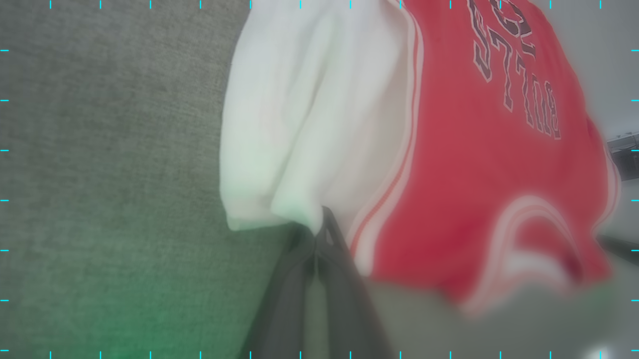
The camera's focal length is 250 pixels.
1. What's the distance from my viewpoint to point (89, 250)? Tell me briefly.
Close to 7.2 centimetres.
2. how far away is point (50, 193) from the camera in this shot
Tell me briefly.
Its depth is about 6.9 centimetres.
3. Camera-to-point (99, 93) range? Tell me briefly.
Roughly 7.6 centimetres from the viewpoint.
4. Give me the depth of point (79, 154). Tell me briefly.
It's 7.2 centimetres away.
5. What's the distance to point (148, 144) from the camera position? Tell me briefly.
That's 8.0 centimetres.
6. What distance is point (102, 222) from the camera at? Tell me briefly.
Roughly 7.3 centimetres from the viewpoint.
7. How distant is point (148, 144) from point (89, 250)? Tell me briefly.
About 3.7 centimetres, straight-line.
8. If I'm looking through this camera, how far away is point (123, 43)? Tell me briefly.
Its depth is about 8.0 centimetres.
